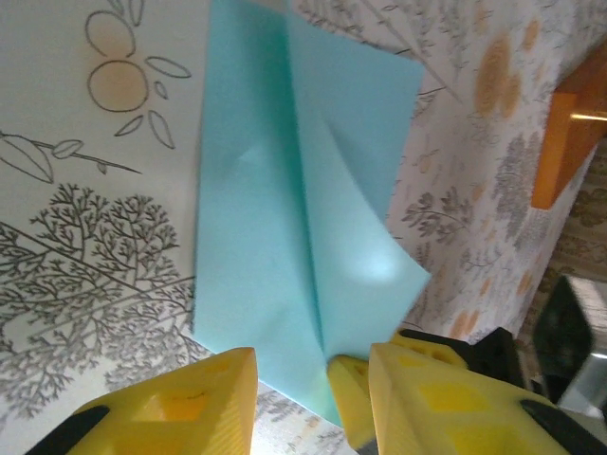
How far into the scene is the spot at [480, 326], counting from the camera? Answer in a sentence.
The spot at [480, 326] sits about 398 mm away.
How far into the scene is the spot at [345, 280], counting from the camera? Answer in a sentence.
The spot at [345, 280] sits about 138 mm away.
How far into the scene is the spot at [213, 248], counting from the camera? Answer in a sentence.
The spot at [213, 248] sits about 114 mm away.
How far into the scene is the spot at [356, 150], counting from the camera? Answer in a sentence.
The spot at [356, 150] sits about 147 mm away.
How far into the scene is the spot at [310, 260], counting from the camera? Answer in a sentence.
The spot at [310, 260] sits about 147 mm away.
How far into the scene is the spot at [118, 292], counting from the camera? Answer in a sentence.
The spot at [118, 292] sits about 97 mm away.
What's the range from the camera to the spot at [238, 421]? Answer in a sentence.
The camera is 73 mm from the spot at [238, 421].
